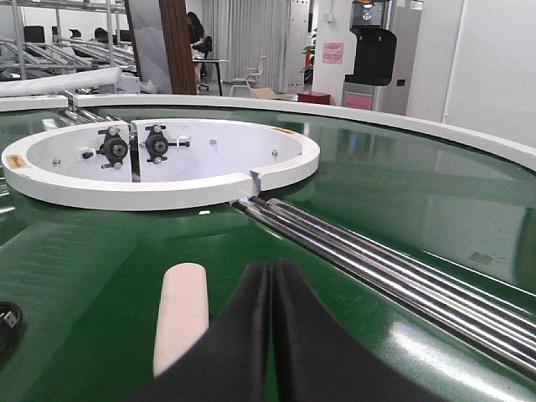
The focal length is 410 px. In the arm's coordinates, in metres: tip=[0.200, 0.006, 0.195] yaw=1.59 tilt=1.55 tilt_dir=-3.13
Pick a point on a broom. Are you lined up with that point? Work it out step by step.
Broom: at (181, 318)
Spot straight below the gripper: below the picture
Gap right in the picture ~ -0.056 m
Gap up in the picture ~ 0.153 m
Picture right, in the arm's axes = (cos(yaw), sin(yaw)) = (cos(1.59), sin(1.59)) = (-0.019, 1.000)
Picture up, in the arm's axes = (-sin(yaw), cos(yaw)) = (-1.000, -0.019)
Move = gap right * picture right + gap up * picture up = -0.056 * (-0.019, 1.000) + 0.153 * (-1.000, -0.019) = (-0.152, -0.059) m
Target = tip + move = (0.200, 0.006) + (-0.152, -0.059) = (0.048, -0.053) m
Distance to move = sqrt((-0.152)**2 + (-0.059)**2) = 0.163 m
Lined up (within 0.02 m)? 0.163 >= 0.02, so no
